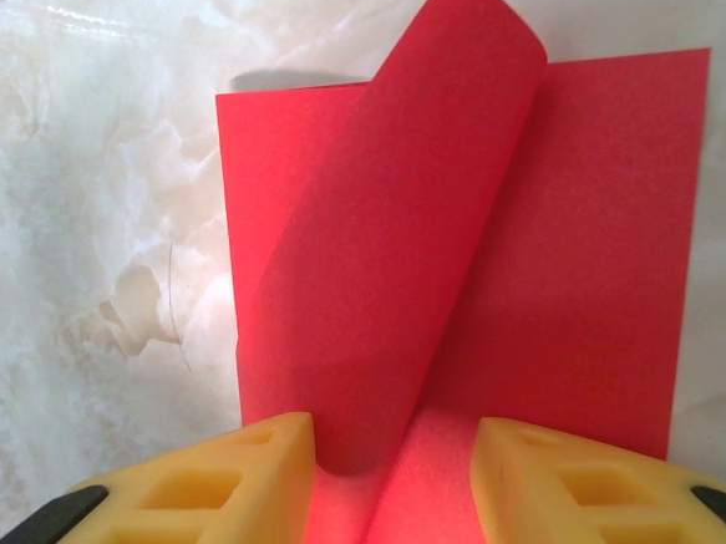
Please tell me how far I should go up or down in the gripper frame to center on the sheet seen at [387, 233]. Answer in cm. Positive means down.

-3.8

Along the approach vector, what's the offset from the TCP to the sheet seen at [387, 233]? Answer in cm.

0.9

